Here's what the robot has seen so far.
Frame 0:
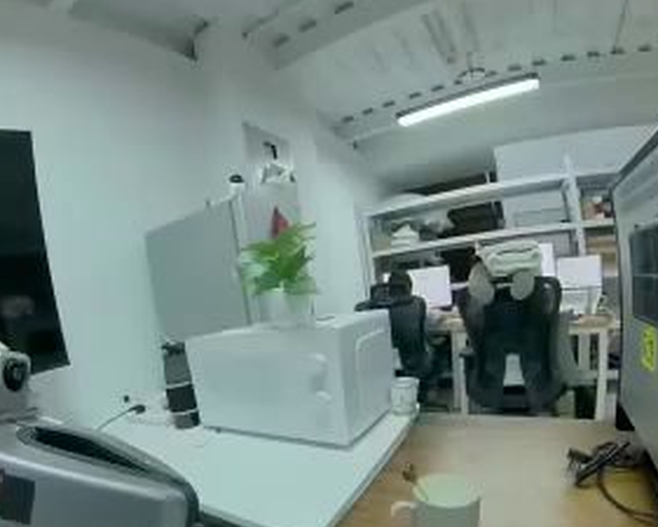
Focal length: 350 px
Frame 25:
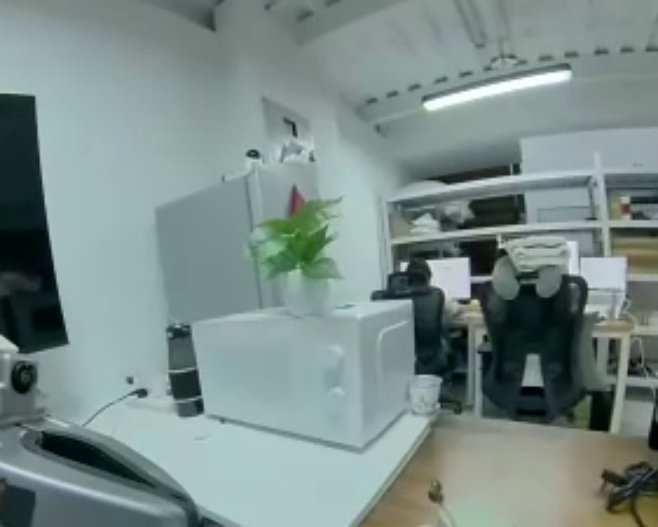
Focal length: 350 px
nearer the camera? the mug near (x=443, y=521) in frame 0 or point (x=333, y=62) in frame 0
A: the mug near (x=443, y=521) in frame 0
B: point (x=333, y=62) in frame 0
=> A
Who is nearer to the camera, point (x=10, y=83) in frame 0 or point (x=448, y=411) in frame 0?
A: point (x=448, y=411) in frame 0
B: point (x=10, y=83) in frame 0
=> B
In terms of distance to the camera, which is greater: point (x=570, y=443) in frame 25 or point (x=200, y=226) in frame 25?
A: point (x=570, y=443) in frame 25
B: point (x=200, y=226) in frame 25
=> B
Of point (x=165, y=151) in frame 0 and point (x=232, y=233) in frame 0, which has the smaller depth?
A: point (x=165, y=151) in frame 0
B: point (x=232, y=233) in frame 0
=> B
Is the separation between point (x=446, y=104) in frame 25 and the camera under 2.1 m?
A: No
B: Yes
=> A
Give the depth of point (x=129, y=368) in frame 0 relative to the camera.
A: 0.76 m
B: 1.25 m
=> B
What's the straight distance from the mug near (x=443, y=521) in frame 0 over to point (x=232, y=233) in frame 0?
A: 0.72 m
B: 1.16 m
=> B
